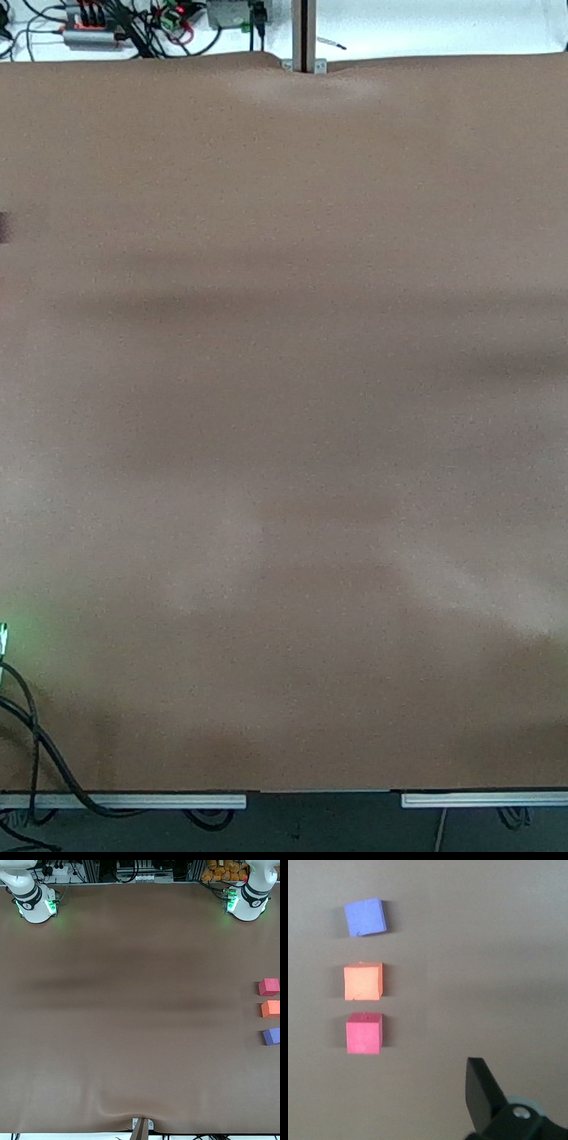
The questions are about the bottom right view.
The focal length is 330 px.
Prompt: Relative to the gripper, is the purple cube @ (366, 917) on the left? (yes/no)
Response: yes

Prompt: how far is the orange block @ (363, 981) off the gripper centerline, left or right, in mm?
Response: Roughly 41 millimeters left for the orange block @ (363, 981).

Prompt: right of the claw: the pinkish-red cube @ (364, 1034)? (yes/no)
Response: no

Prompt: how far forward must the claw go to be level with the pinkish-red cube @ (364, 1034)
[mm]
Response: About 422 millimeters, forward only.

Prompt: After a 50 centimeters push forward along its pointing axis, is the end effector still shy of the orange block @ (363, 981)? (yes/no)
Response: no

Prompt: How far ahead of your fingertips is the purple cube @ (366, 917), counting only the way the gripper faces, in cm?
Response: I'd say 41.8 centimeters.

